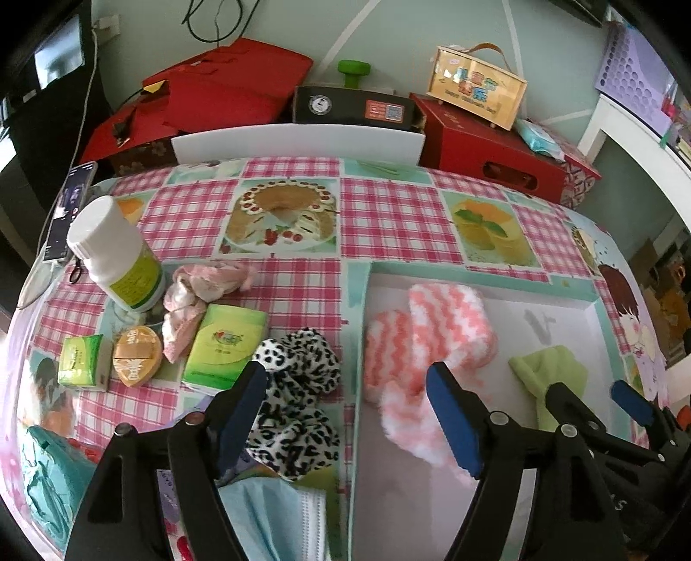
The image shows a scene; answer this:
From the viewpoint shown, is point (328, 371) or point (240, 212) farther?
point (240, 212)

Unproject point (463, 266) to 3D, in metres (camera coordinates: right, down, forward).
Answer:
(0.118, -0.030, 0.242)

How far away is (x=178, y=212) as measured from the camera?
253 mm

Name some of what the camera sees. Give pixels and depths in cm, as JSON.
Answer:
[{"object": "leopard-print plush", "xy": [298, 396], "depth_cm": 14.9}]

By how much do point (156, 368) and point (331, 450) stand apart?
0.141 metres

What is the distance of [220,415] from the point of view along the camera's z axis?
7.1 centimetres

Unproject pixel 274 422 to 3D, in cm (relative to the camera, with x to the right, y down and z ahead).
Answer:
(-3.7, 6.6, 12.5)

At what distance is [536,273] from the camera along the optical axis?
24.8 centimetres

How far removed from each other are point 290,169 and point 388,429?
297 mm

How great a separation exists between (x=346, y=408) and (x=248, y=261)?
0.490 feet

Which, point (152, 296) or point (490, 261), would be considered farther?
point (490, 261)

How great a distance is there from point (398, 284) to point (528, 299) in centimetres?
14.2

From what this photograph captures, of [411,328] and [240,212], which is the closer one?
[411,328]

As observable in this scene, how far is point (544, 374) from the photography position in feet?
0.563

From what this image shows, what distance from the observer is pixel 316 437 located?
12.5cm

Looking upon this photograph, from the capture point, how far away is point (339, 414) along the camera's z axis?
16.5cm

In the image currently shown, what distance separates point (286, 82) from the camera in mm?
311

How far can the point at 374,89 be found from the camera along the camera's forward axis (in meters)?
0.493
